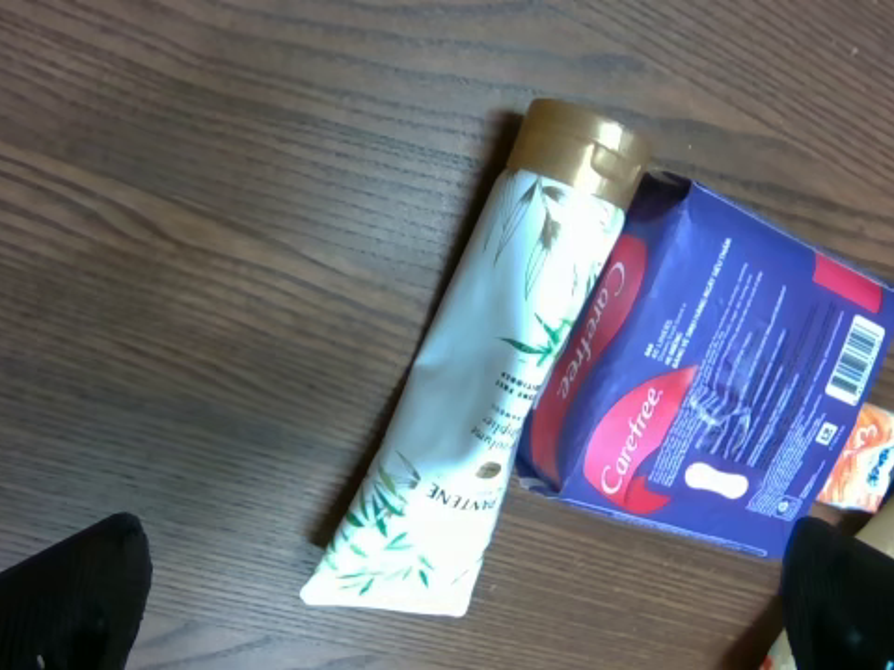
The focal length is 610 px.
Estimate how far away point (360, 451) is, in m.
0.251
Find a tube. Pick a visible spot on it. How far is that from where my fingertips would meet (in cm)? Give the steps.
Where the fingertips would meet: pixel (451, 551), depth ≈ 9.5 cm
Tube: pixel (403, 559), depth ≈ 23.3 cm
Ahead = object depth − fingertip depth = 23.3 − 9.5 = 13.8 cm
Right of the fingertips ≈ -2.0 cm
Down from the fingertips ≈ 5.2 cm
Total distance = √(ahead² + right² + down²) = √(13.8² + (-2.0)² + 5.2²) = 14.9 cm
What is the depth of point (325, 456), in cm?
24.8
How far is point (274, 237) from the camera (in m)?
0.226
